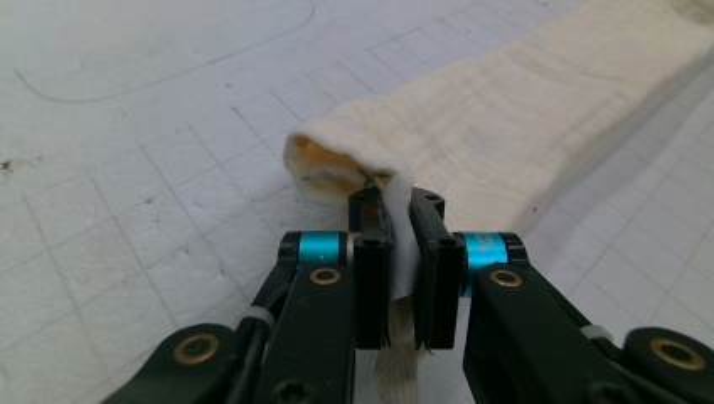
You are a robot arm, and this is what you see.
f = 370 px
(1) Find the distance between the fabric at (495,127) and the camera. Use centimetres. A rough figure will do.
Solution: 16 centimetres
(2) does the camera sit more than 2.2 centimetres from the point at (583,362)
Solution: yes
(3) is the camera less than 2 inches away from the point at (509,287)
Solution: no
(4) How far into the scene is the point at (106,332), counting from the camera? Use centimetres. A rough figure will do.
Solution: 10 centimetres
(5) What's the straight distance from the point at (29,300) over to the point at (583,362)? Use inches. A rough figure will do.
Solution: 5 inches
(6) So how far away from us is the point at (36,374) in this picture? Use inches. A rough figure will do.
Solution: 4 inches
